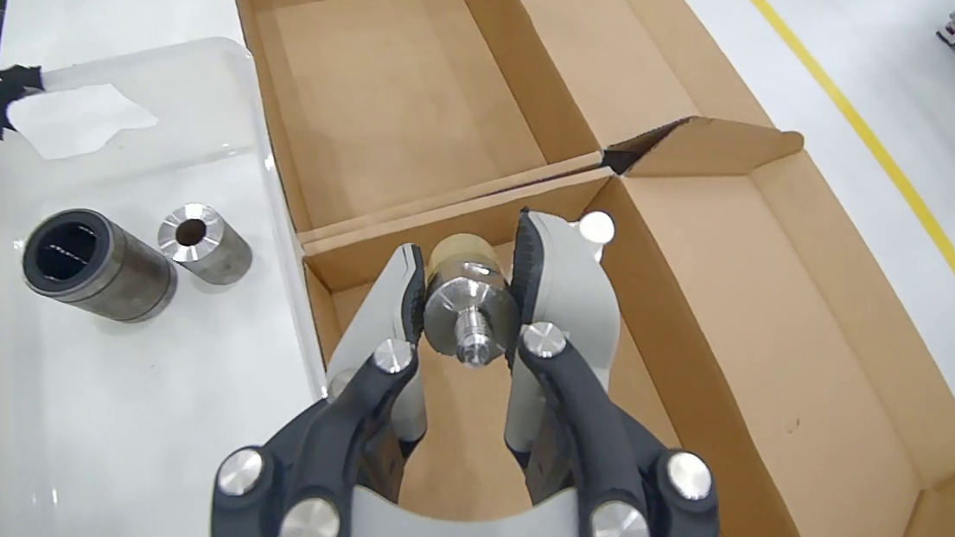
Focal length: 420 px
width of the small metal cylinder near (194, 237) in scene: 3.6 centimetres
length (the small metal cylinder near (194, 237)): 5.8 centimetres
